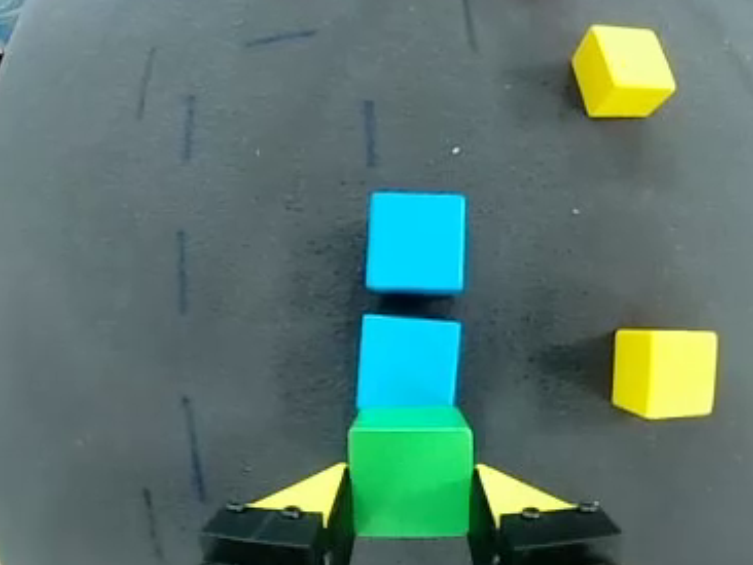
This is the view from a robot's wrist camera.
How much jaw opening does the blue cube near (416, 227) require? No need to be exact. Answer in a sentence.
My estimate is 1 inch.

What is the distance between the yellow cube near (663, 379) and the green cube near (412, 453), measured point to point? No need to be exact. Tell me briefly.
Around 4 inches, point to point.

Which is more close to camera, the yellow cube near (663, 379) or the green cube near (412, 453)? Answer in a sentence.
Pretty sure it's the green cube.

